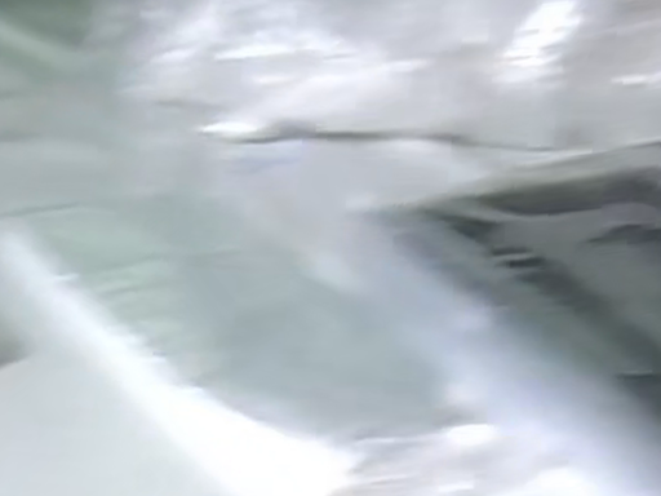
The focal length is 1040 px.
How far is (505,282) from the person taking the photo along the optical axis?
0.54m

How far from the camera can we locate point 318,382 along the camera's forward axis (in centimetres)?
48.3

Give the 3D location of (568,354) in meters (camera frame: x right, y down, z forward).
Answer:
(0.109, 0.049, 0.472)

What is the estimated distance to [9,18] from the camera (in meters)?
1.18

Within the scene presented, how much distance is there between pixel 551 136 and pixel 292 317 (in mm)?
342

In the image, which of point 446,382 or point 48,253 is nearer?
point 446,382

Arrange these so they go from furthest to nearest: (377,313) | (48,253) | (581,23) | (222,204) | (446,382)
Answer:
1. (581,23)
2. (222,204)
3. (48,253)
4. (377,313)
5. (446,382)

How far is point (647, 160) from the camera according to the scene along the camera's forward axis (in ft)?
2.21

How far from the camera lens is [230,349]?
51.2cm

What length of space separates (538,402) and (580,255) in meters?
0.15

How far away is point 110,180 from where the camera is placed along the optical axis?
2.399ft

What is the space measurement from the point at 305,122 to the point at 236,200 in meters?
0.15

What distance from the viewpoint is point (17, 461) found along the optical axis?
0.45m

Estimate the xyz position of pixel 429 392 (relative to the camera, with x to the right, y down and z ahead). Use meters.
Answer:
(0.045, 0.066, 0.468)

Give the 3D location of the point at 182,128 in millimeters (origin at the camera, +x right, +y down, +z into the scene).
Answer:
(-116, -93, 821)

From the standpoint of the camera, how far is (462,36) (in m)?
0.78

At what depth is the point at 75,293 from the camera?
56.5cm

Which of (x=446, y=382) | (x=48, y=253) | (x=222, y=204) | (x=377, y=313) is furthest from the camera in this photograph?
(x=222, y=204)

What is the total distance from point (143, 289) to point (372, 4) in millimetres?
327

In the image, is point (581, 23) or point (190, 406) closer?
point (190, 406)

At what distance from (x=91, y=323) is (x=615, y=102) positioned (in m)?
0.43

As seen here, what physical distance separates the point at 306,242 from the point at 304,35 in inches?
9.66

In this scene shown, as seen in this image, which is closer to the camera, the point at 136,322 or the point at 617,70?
the point at 136,322
